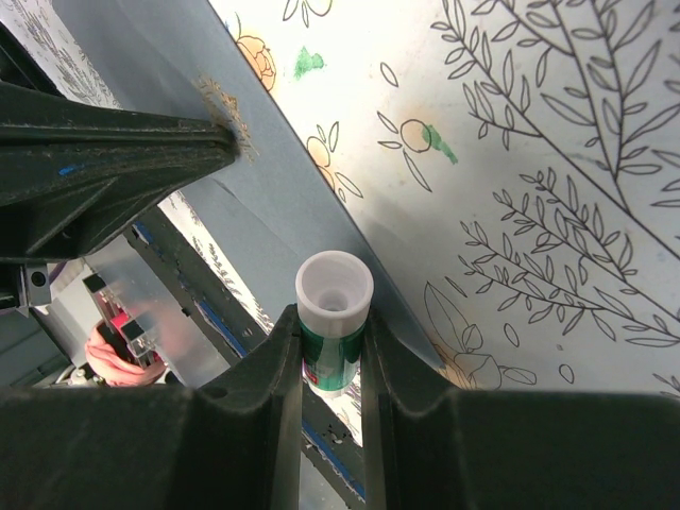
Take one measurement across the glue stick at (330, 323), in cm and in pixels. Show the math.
Physical size ≈ 1.7 cm
Endpoints: (300, 318), (362, 330)
Size in the image = sqrt((362 - 300)^2 + (330 - 318)^2) = 63 px
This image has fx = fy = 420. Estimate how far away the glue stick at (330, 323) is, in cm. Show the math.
Depth = focal length * physical size / size in the image = 420 * 1.7 / 63 = 11.3 cm
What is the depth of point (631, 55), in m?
0.06
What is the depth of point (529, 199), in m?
0.09
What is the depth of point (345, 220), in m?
0.13
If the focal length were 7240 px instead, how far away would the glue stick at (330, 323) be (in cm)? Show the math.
Depth = focal length * physical size / size in the image = 7240 * 1.7 / 63 = 195.4 cm
